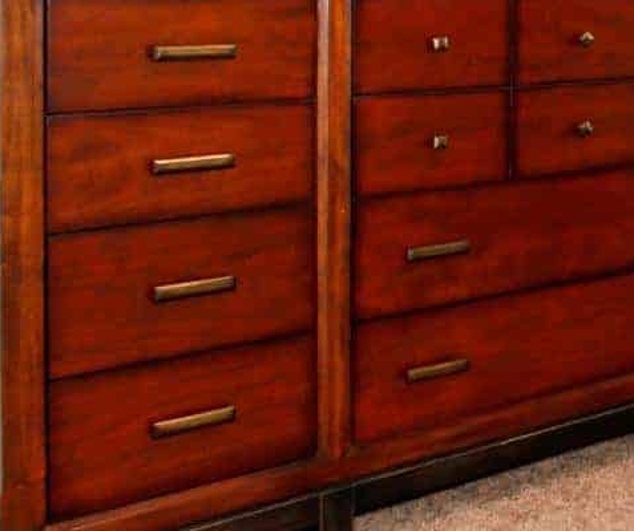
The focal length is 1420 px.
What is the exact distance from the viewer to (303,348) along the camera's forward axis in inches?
90.0

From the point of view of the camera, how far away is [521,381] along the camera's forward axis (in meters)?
2.58

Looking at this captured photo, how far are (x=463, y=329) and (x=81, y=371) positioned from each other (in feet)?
2.37

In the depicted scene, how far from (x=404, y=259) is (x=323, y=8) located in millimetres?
448

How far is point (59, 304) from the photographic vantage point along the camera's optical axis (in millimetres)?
2029

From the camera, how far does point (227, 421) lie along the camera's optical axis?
2224 millimetres

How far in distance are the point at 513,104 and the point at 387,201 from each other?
1.06ft

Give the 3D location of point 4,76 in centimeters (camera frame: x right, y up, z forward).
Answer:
(-42, 26, 193)

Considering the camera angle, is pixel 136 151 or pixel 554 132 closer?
pixel 136 151

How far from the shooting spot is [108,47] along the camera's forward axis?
2.02 m

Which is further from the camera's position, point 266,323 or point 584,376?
point 584,376

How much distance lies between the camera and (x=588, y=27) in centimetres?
256

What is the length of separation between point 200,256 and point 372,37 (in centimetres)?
46

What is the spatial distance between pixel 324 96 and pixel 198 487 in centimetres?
64

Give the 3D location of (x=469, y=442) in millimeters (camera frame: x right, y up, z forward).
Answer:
(271, -314, 2514)

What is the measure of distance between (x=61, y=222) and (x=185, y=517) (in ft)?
1.64

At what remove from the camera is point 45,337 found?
6.64ft

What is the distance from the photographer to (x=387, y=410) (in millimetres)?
2404

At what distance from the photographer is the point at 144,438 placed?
84.4 inches

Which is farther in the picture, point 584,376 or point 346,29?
point 584,376

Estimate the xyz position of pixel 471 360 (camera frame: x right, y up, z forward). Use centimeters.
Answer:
(27, -17, 250)
